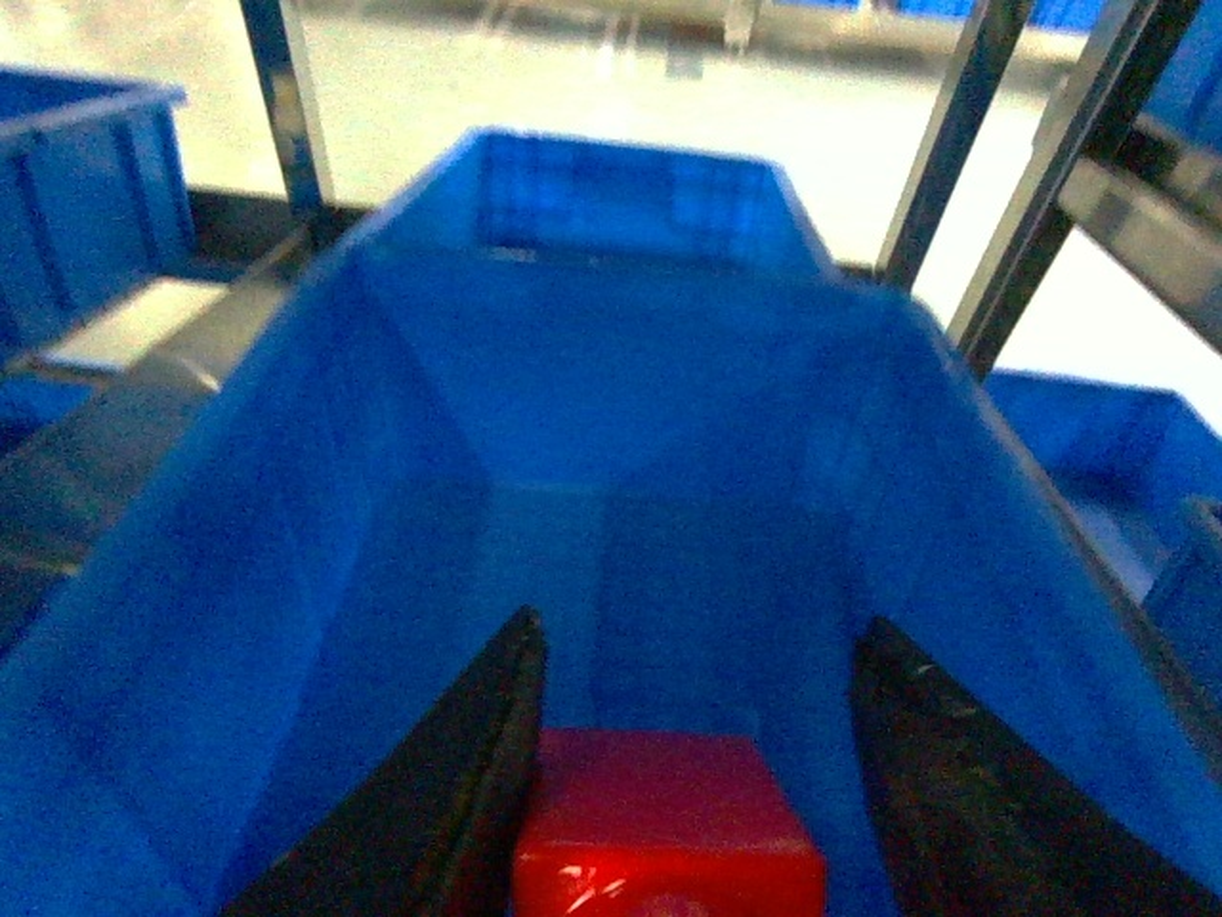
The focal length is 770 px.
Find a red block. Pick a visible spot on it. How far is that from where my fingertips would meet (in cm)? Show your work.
Where the fingertips would meet: pixel (688, 650), depth ≈ 10.1 cm
Red block: pixel (669, 831), depth ≈ 7.7 cm
Ahead = object depth − fingertip depth = 7.7 − 10.1 = -2.4 cm
Right of the fingertips ≈ -0.4 cm
Down from the fingertips ≈ 1.3 cm
Distance = √(ahead² + right² + down²) = √((-2.4)² + (-0.4)² + 1.3²) = 2.8 cm
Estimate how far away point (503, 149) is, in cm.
79.3
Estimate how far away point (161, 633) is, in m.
0.248
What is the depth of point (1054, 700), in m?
0.246
